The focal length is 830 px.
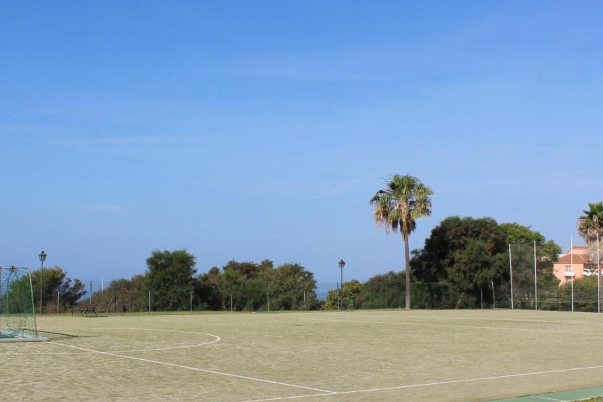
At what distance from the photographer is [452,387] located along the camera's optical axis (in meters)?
13.4

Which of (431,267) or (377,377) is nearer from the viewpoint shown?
(377,377)

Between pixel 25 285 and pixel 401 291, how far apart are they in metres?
37.3

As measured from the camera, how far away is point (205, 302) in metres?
55.3

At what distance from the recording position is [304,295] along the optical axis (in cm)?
5822

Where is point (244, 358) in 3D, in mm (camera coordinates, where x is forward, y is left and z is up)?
(17643, 1228, -3399)

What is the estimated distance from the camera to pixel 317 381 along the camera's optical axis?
13.8 meters

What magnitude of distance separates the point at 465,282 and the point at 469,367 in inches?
1579

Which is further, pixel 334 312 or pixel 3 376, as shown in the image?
pixel 334 312

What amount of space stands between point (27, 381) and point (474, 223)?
47227mm

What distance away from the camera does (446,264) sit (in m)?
57.4

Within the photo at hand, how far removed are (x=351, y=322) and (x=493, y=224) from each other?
2556 cm

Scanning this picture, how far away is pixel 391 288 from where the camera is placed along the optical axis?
195ft

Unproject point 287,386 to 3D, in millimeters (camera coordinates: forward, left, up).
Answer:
(13207, 229, -2991)

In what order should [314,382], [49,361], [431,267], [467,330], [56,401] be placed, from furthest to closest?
1. [431,267]
2. [467,330]
3. [49,361]
4. [314,382]
5. [56,401]

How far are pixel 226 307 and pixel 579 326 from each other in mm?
29661

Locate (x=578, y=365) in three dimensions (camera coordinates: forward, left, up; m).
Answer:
(16.77, -5.57, -3.33)

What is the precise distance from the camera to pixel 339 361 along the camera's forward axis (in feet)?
56.4

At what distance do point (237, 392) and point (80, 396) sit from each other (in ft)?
7.67

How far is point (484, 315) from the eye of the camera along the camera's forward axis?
4203cm

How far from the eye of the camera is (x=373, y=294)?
199 ft

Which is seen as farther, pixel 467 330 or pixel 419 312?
pixel 419 312

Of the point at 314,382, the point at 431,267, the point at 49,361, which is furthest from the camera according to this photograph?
the point at 431,267
